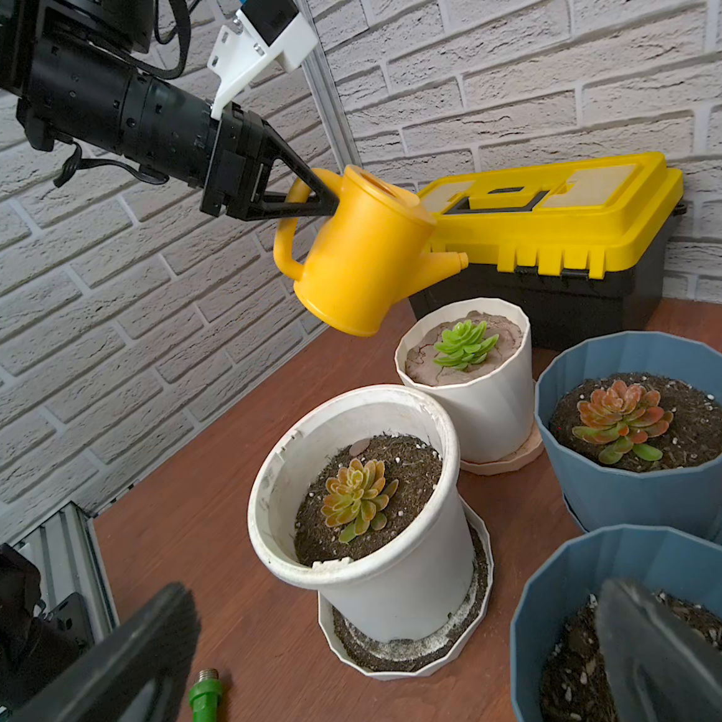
(1) Please say whether the blue pot at pixel [665, 546] lies to the right of the robot's hand.
[A] No
[B] Yes
Solution: B
(2) fingers to the tilted yellow watering can at pixel [366, 259] how far
[A] 165 millimetres
[B] 88 millimetres
[C] 46 millimetres
[D] 311 millimetres
Solution: D
(3) How much reach is still needed along the approach axis to get level with the green succulent at pixel [463, 343]?
[A] 160 millimetres
[B] 316 millimetres
[C] 625 millimetres
Solution: B
(4) How far in the gripper's pointing direction does the blue pot at pixel [665, 546] lie beyond the fingertips?
[A] 171 millimetres
[B] 103 millimetres
[C] 476 millimetres
[D] 286 millimetres
Solution: B
(5) For the next grasp on the green succulent at pixel [463, 343], shift left or shift right?
[A] left
[B] right
Solution: B
(6) How much left-right adjustment before the fingers are lined up with the white pot at pixel [497, 415]?
[A] right: 89 millimetres
[B] left: 89 millimetres
Solution: A
